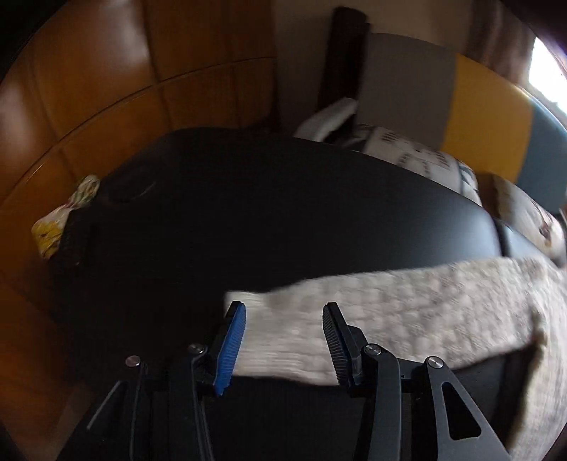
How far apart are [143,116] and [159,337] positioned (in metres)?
0.65

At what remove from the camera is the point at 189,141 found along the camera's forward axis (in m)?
0.45

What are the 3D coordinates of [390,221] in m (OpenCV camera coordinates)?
(0.138, -0.035, 0.256)

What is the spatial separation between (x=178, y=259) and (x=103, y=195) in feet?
1.04

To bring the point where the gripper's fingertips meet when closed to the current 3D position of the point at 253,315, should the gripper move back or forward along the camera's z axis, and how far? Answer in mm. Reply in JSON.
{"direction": "forward", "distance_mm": 53}

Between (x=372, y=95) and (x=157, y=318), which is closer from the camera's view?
(x=157, y=318)

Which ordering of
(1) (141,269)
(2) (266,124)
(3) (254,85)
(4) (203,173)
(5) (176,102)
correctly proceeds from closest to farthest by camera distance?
(1) (141,269)
(4) (203,173)
(5) (176,102)
(3) (254,85)
(2) (266,124)

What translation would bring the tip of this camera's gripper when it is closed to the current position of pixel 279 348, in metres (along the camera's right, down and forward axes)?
(-0.003, 0.046, 0.033)

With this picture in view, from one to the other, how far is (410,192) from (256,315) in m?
0.29

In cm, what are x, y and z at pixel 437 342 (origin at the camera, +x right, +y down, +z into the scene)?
(14.2, 8.7, 15.0)

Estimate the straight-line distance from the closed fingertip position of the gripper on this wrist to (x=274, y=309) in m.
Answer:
0.06

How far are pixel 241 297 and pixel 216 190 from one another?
7.20 inches

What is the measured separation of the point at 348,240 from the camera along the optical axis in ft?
0.78

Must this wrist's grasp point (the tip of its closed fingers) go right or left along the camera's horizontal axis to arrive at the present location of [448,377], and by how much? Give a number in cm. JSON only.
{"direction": "right", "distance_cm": 6.3}

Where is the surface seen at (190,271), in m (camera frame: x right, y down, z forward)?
(-0.100, 0.025, 0.219)

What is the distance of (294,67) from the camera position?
82.9cm

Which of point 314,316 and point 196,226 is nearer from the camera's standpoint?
point 314,316

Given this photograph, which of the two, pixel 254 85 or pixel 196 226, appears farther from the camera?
pixel 254 85

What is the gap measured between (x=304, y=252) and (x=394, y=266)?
9.9 cm

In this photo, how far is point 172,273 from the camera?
0.22 metres

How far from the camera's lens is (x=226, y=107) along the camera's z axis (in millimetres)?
753

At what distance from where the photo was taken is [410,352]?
0.15 metres

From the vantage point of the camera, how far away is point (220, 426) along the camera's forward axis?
123 millimetres

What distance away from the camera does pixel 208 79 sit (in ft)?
1.99

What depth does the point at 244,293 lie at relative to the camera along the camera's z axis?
0.20m

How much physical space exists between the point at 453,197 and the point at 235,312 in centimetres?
39.2

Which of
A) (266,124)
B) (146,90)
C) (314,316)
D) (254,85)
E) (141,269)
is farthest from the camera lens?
(266,124)
